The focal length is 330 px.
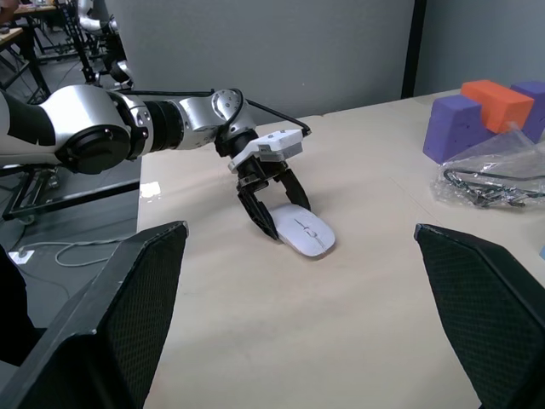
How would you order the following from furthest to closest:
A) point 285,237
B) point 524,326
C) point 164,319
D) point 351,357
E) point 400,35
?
point 400,35, point 285,237, point 351,357, point 164,319, point 524,326

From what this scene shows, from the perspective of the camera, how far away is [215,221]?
436 millimetres

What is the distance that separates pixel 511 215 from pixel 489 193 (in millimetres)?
37

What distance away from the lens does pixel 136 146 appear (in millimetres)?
345

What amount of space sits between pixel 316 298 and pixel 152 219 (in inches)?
9.80

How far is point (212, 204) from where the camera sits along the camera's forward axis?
0.47 metres

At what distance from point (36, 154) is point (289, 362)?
0.902 feet

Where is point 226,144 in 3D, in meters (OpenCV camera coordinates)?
(-0.059, -0.073, 0.418)

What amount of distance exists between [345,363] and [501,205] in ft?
1.04

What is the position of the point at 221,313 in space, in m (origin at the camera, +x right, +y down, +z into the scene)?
(-0.050, 0.107, 0.322)

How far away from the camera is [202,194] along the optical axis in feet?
1.61

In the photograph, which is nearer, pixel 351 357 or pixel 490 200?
pixel 351 357

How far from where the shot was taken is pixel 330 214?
440 millimetres

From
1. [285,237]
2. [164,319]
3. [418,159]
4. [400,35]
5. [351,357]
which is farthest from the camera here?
[400,35]

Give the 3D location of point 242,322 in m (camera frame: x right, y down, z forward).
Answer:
(-0.029, 0.112, 0.313)

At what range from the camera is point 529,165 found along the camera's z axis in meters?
0.49

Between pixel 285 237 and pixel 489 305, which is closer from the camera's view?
pixel 489 305

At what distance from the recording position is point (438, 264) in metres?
0.09

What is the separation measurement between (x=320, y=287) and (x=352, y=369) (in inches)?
3.49

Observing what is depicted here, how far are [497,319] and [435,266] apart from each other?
2.7cm

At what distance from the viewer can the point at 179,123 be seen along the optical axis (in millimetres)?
382

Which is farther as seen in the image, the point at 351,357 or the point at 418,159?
the point at 418,159

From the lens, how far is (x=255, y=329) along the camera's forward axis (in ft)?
1.00
